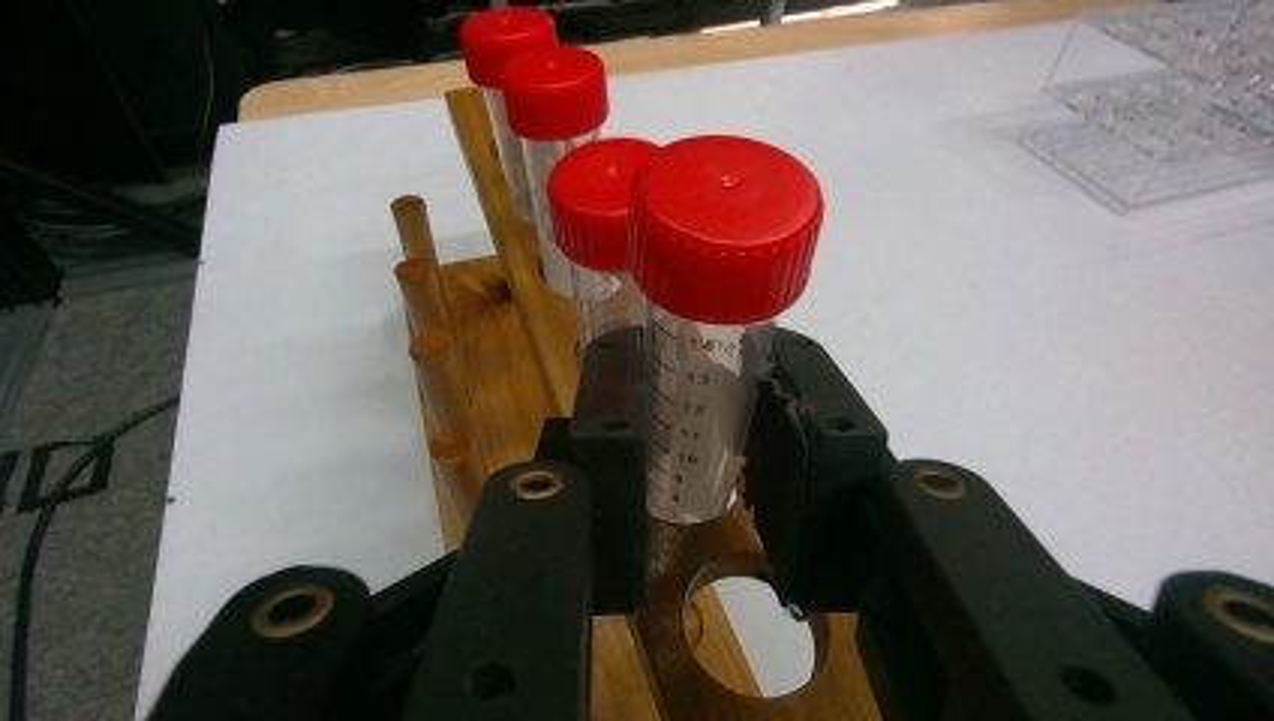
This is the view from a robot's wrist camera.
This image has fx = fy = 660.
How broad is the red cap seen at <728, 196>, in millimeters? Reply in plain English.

The span of the red cap seen at <728, 196> from edge to edge is 20 millimeters.

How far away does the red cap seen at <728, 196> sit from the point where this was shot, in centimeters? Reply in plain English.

The estimated depth of the red cap seen at <728, 196> from the camera is 7.0 centimeters.

